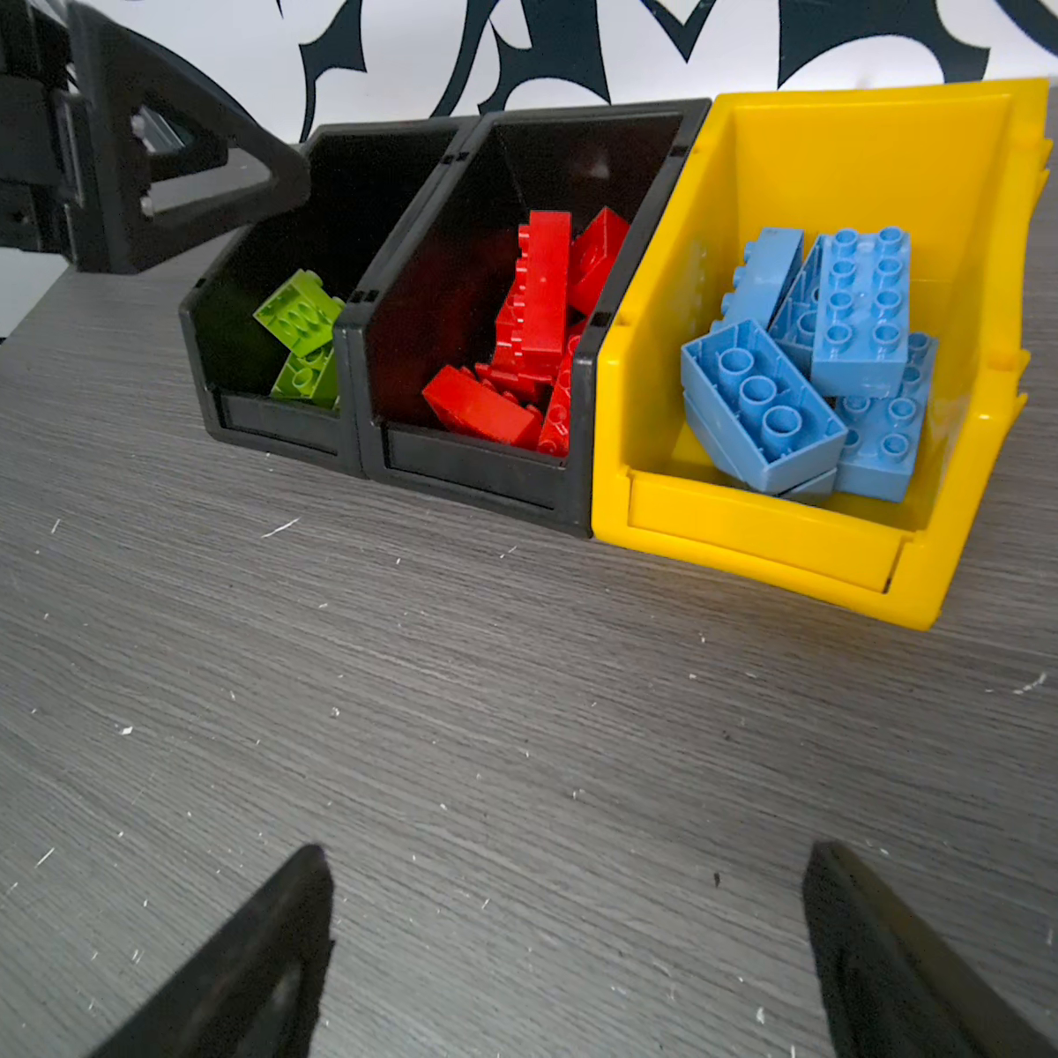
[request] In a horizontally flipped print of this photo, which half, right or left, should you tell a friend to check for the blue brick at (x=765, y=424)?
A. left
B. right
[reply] A.
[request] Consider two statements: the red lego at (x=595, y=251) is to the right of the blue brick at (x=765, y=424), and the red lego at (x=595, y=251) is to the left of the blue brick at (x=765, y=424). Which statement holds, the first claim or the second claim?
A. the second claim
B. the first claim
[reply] A.
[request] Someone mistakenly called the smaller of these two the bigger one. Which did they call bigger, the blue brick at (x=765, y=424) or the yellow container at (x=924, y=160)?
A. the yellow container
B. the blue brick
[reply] B.
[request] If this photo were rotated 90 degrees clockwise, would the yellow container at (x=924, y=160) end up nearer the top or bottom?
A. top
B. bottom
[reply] B.
